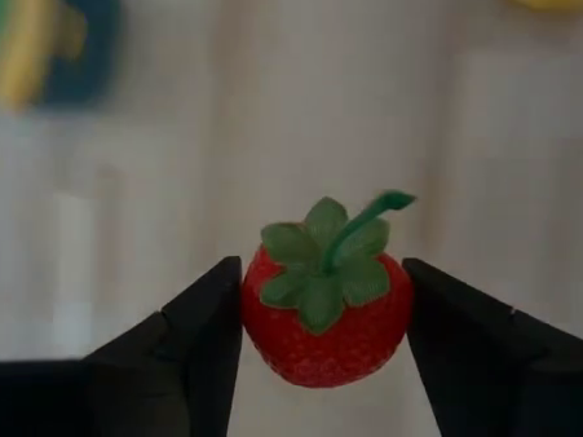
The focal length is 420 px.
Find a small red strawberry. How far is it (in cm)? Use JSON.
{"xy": [327, 288], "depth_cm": 8.2}
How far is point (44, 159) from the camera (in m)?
0.307
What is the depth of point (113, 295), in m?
0.293
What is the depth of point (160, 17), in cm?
26.0
